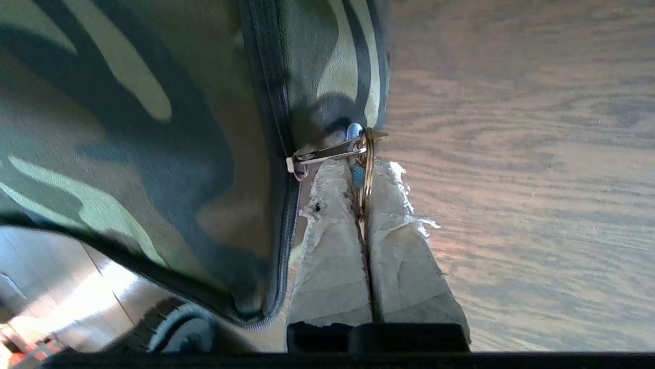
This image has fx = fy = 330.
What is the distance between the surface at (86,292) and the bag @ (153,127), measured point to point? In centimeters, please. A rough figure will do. 105
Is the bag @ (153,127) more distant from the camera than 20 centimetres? No.
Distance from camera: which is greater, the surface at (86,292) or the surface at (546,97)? surface at (86,292)
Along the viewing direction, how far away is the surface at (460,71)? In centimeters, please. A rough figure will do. 24
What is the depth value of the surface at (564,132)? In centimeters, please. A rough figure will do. 22
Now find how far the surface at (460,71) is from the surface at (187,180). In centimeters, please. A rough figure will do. 20
